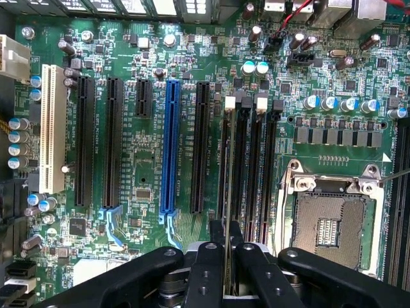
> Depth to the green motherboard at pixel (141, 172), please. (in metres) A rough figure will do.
approximately 0.18 m
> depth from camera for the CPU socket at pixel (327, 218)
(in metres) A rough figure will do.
approximately 0.18 m
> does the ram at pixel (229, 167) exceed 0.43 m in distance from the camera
no
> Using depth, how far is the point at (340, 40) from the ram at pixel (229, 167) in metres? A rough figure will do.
approximately 0.12 m
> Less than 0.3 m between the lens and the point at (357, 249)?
yes
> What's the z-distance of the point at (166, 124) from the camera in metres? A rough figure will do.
approximately 0.17 m
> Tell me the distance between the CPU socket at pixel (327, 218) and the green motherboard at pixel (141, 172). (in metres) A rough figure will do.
approximately 0.14 m
